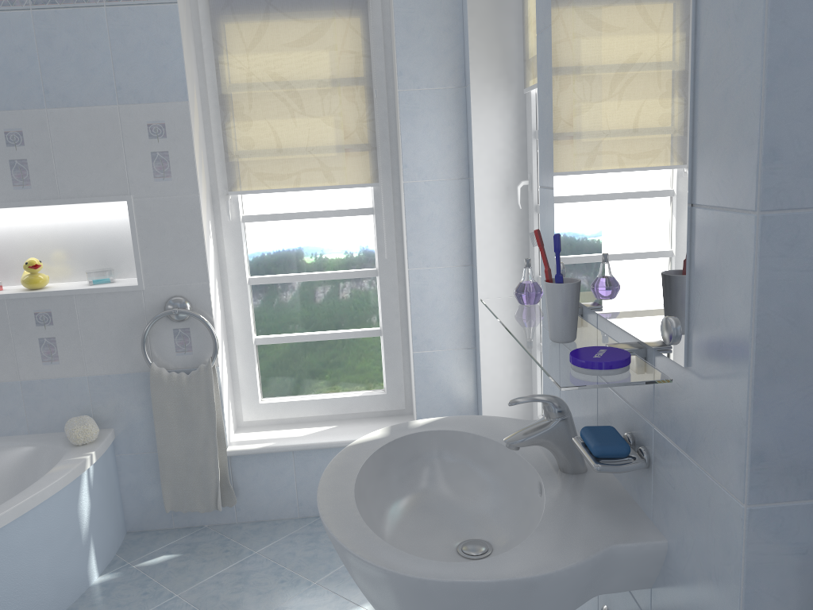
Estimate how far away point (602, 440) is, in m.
1.099
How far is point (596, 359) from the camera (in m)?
0.979
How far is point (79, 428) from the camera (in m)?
2.619
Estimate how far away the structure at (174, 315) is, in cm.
269.1
